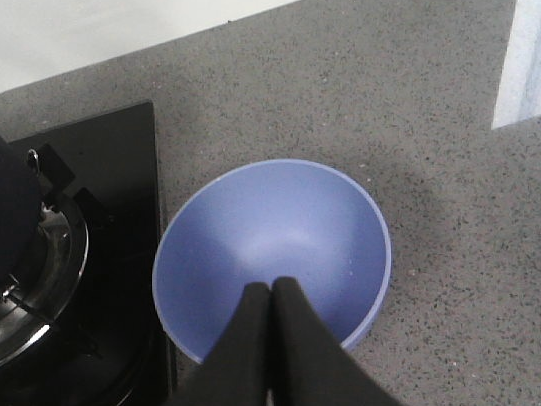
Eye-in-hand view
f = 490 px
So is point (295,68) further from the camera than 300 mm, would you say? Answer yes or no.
Yes
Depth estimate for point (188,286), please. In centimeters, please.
33.5 cm
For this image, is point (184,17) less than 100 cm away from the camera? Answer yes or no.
Yes
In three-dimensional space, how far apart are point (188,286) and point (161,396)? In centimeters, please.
7.6 cm
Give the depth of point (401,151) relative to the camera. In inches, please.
16.6 in
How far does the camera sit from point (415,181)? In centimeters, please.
40.1 cm
